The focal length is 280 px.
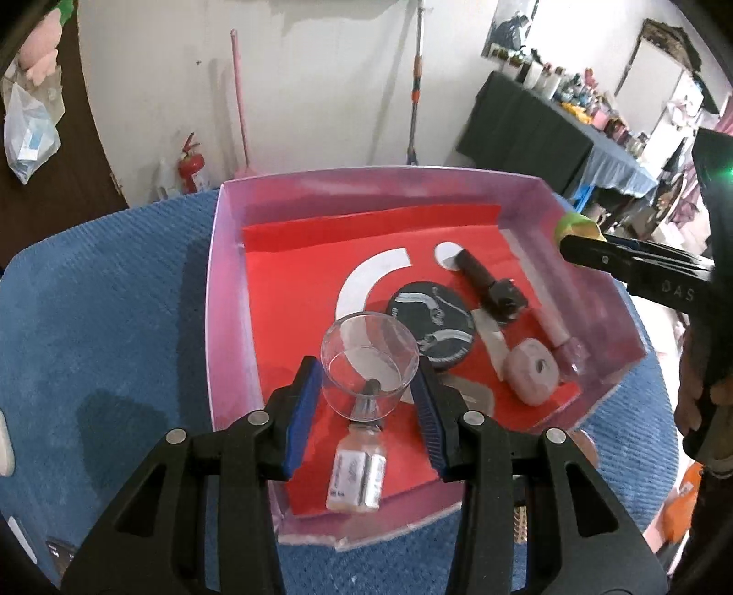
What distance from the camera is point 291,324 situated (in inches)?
7.68

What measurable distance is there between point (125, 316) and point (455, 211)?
31.4cm

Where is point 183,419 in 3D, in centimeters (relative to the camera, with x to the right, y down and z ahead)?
(-12.0, 8.5, 14.7)

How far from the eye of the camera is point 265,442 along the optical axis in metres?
0.069

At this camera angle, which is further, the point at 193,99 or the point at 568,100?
the point at 568,100

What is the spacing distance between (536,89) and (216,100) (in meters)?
1.456

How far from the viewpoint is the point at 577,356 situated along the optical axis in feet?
0.628

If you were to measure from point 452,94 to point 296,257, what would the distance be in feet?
4.453

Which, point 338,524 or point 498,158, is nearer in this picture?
point 338,524

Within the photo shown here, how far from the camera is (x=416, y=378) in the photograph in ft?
0.344

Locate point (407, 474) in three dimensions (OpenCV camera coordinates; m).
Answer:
(0.028, 0.114, 0.150)

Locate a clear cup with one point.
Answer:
(370, 364)

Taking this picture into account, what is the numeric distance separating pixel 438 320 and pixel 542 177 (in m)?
1.128

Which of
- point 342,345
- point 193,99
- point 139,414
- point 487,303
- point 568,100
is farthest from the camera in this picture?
point 568,100

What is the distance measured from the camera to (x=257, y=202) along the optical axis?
0.634 ft

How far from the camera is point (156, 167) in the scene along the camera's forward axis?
3.108ft

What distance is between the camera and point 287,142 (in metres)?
1.114

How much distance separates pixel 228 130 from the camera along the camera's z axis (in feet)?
3.159
